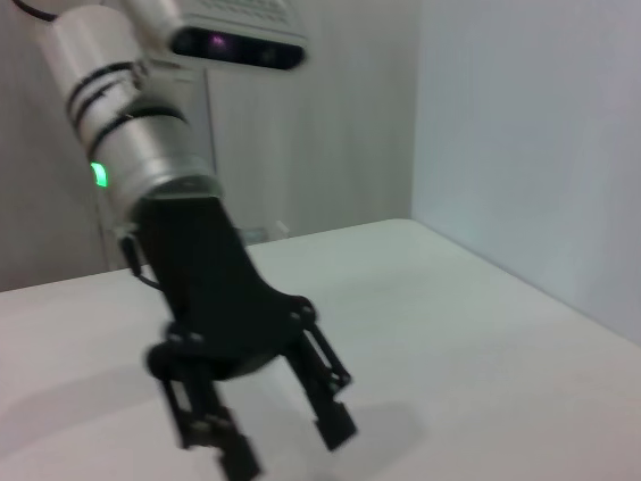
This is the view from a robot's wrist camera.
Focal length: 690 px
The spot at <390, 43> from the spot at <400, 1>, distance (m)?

0.070 m

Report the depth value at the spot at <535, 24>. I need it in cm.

64.7 cm

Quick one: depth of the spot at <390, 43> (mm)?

1151 mm

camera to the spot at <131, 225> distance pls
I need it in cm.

35.6 cm

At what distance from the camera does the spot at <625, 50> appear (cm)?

56.1 cm

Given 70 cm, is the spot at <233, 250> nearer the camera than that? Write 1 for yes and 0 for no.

1

